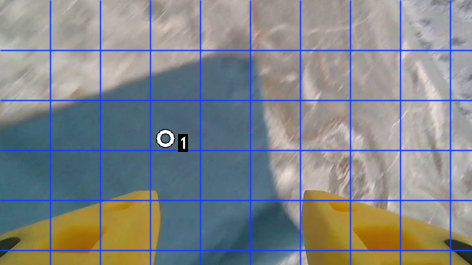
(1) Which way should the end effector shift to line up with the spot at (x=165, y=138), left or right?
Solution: Left.
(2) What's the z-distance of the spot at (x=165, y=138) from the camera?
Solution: 0.191 metres.
